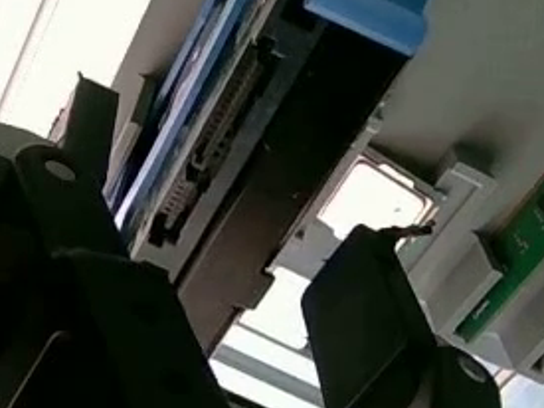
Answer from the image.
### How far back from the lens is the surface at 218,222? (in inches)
The distance between the lens and the surface at 218,222 is 5 in.

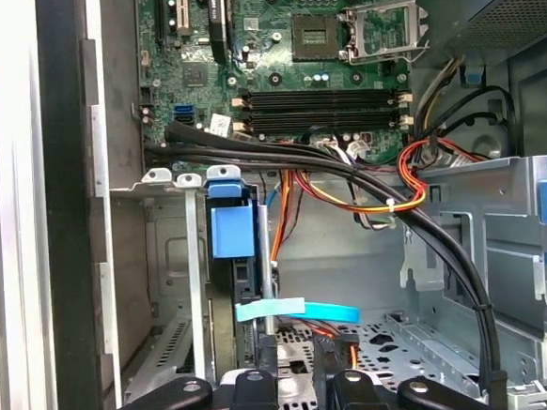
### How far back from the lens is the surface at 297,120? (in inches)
The distance between the lens and the surface at 297,120 is 13 in.

